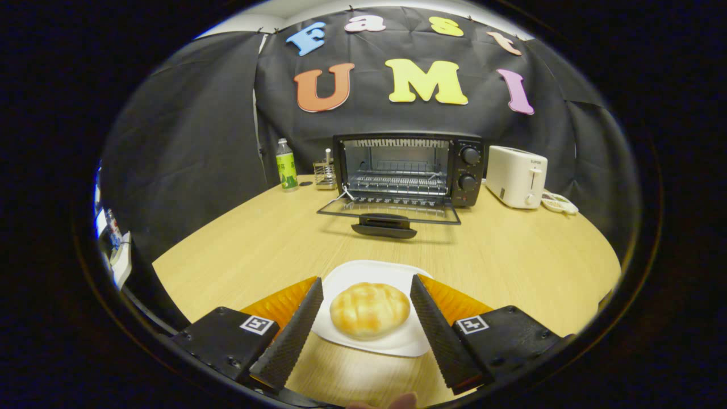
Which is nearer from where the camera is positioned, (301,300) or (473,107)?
(301,300)

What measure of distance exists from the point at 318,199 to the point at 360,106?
19.68 inches

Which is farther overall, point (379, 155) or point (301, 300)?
point (379, 155)

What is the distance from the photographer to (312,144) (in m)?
0.763

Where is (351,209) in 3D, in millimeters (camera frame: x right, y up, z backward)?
(-38, 6, -432)

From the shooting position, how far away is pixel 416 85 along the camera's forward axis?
1.918 ft

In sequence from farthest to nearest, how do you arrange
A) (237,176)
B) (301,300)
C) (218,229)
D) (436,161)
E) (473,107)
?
(237,176) → (473,107) → (436,161) → (218,229) → (301,300)

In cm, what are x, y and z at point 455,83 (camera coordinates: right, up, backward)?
(37.6, 63.7, -53.8)

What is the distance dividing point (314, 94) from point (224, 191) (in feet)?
2.176

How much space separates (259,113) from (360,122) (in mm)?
575

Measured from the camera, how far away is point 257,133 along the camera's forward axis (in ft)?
2.522

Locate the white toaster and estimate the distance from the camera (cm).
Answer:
(517,176), 33.4 cm

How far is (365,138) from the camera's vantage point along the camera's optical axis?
1.199ft

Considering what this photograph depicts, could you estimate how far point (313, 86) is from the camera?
649 mm

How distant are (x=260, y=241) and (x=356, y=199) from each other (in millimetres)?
242

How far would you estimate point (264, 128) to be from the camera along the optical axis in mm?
770

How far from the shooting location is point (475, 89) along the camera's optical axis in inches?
20.60

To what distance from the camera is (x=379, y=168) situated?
1.886ft
